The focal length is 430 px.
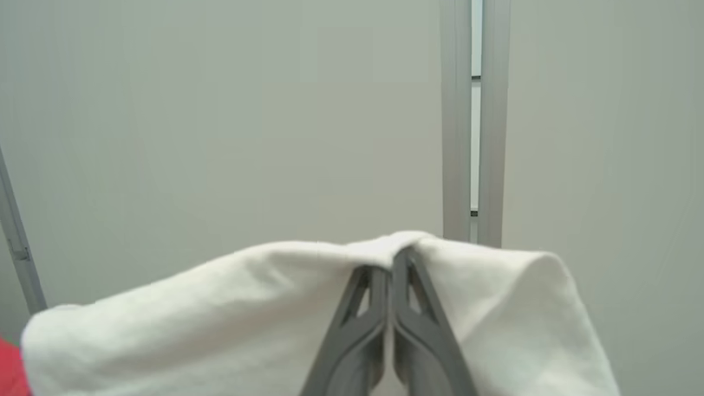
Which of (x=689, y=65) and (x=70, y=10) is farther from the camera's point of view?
(x=70, y=10)

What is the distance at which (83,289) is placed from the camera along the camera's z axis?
3.092 feet

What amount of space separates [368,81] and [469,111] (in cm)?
14.5

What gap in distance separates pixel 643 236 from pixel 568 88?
0.203m

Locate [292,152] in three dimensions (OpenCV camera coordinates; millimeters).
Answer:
(-91, -70, 671)

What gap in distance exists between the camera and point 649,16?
45.8 cm

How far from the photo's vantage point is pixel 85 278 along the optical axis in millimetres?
933

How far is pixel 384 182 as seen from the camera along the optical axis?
2.044 feet

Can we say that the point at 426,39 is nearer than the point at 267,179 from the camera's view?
Yes

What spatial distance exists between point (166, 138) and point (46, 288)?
528mm

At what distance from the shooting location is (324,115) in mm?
638

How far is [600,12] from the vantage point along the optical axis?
0.476 metres

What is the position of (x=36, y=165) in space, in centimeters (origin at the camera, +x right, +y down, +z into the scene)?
(-64.9, -6.5, 90.4)

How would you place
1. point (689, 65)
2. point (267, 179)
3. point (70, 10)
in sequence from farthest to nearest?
1. point (70, 10)
2. point (267, 179)
3. point (689, 65)

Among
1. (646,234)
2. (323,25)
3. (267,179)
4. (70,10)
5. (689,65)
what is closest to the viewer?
(689,65)

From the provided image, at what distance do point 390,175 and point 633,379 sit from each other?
0.429 meters

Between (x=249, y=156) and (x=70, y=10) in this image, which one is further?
(x=70, y=10)

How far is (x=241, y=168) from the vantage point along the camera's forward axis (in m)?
0.714

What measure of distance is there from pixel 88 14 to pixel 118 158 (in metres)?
0.247

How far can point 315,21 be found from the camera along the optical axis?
2.007 ft

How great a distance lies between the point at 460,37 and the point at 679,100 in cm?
25.7

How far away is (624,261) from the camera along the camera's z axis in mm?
515

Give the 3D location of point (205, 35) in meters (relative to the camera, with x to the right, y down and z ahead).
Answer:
(-0.224, -0.248, 0.683)
